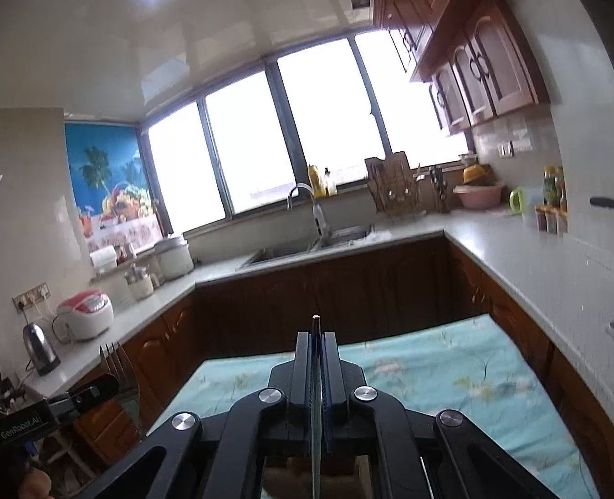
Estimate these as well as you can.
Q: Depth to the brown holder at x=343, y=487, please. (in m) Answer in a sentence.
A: The estimated depth of the brown holder at x=343, y=487 from the camera is 0.19 m.
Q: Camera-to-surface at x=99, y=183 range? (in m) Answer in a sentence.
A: In this image, the depth of the surface at x=99, y=183 is roughly 1.55 m.
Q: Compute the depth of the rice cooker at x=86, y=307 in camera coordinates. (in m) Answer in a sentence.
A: The camera sees the rice cooker at x=86, y=307 at a depth of 0.94 m.
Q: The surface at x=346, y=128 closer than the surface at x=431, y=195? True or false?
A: false
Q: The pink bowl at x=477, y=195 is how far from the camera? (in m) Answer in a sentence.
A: From the look of it, the pink bowl at x=477, y=195 is 1.27 m from the camera.
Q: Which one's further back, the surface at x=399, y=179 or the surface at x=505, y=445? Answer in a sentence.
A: In terms of distance to the camera, between the surface at x=399, y=179 and the surface at x=505, y=445 the larger belongs to the surface at x=399, y=179.
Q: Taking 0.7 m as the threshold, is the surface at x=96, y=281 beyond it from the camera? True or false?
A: true
